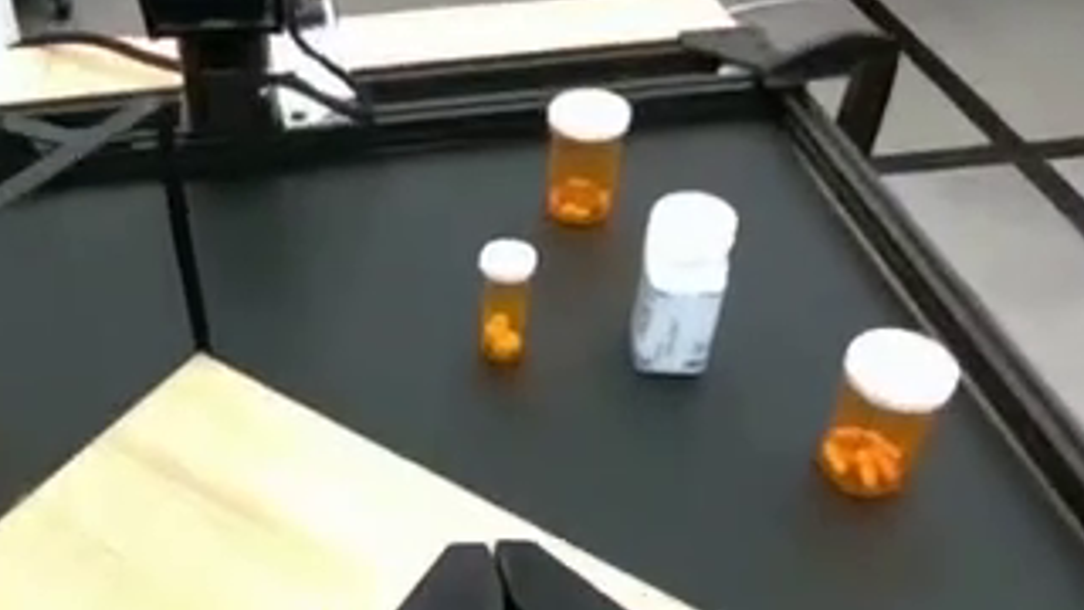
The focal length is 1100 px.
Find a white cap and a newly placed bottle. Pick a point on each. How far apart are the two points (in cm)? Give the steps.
White cap: at (899, 371), depth: about 47.2 cm
Newly placed bottle: at (689, 221), depth: about 52.2 cm
Difference in the image plane: about 10.6 cm
Depth difference = 52.2 - 47.2 = 5.0 cm
Total distance = sqrt(difference in the image plane^2 + depth difference^2) = sqrt(10.6^2 + 5.0^2) = 11.7 cm
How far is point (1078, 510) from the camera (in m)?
0.493
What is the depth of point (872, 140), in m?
0.759
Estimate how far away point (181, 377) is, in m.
0.509
